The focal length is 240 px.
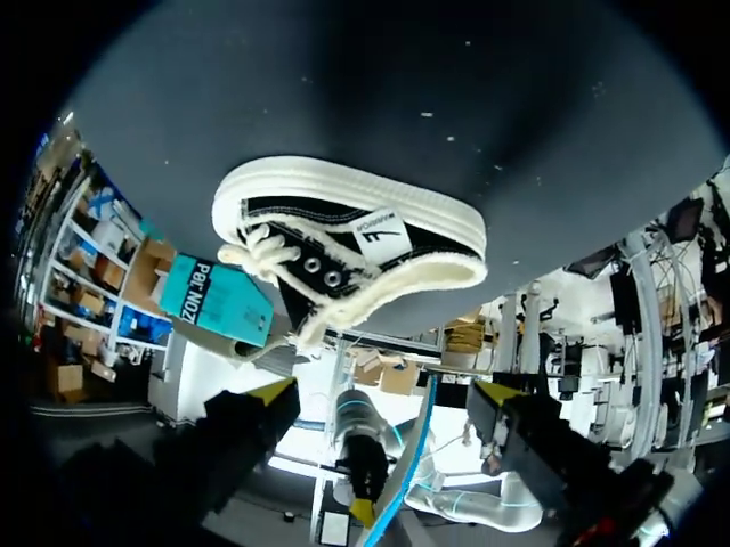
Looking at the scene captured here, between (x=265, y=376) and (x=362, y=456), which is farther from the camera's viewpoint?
(x=265, y=376)

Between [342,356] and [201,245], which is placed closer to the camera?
[201,245]

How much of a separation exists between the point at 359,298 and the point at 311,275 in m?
0.036

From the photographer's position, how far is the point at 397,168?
0.519ft

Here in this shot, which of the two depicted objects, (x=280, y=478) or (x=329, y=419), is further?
(x=280, y=478)

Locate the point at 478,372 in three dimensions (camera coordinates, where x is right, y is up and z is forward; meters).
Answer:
(1.263, -1.044, 2.762)

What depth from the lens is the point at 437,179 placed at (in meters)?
0.160

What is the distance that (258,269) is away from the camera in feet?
0.552

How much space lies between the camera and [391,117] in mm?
118

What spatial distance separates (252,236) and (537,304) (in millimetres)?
2110

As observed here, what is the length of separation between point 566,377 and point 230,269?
4.018 meters

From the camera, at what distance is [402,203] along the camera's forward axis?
166mm

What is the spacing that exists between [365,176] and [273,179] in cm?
7.1

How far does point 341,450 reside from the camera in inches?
12.67

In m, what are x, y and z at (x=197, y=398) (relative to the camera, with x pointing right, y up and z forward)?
(-2.860, -1.692, 2.665)

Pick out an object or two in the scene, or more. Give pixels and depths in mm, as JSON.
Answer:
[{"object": "sneaker", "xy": [354, 245], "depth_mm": 163}]

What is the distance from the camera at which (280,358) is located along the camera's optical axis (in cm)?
281.8

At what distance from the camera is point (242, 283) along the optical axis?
469mm
